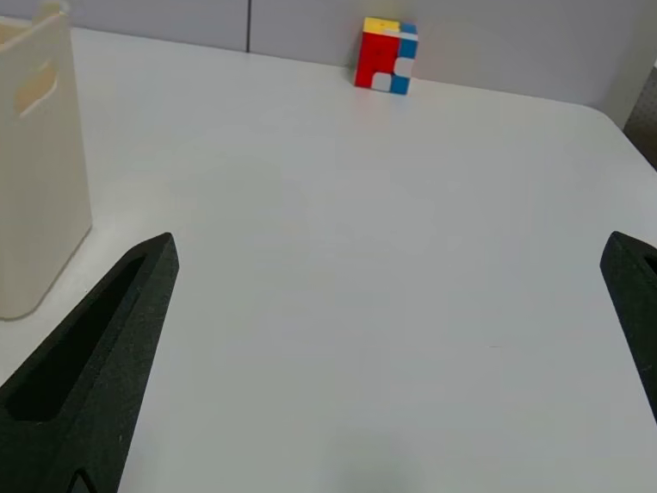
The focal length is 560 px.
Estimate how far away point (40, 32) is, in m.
0.23
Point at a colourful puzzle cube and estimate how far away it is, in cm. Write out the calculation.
Location: (390, 37)
Edge pixels: (381, 90), (392, 21)
Apparent size = sqrt((392 - 381)^2 + (90 - 21)^2) = 70 px
Physical size: about 6.9 cm
Distance from the camera = focal length * physical size / apparent size = 560 * 6.9 / 70 = 55.2 cm
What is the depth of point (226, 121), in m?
0.47
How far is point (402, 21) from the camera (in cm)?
59.6
